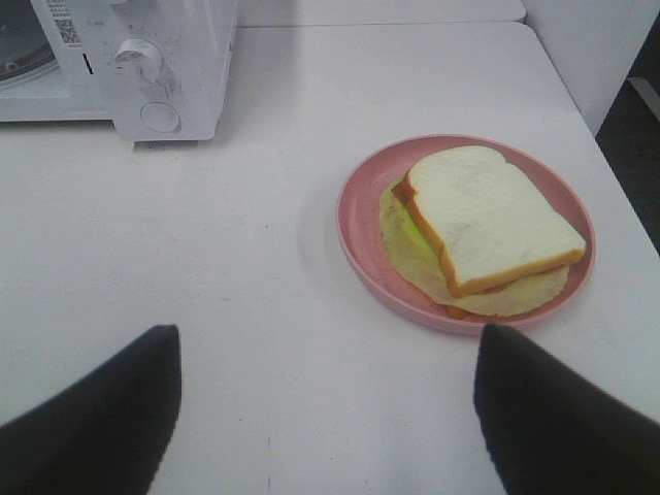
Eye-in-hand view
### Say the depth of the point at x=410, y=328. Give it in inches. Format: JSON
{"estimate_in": 15.8}

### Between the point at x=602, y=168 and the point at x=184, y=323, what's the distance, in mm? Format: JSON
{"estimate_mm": 422}

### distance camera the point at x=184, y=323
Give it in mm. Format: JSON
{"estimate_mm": 405}

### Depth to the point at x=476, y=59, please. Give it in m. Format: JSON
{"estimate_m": 0.640}

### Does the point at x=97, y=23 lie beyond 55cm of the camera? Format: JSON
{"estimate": false}

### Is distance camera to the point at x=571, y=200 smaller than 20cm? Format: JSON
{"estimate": false}

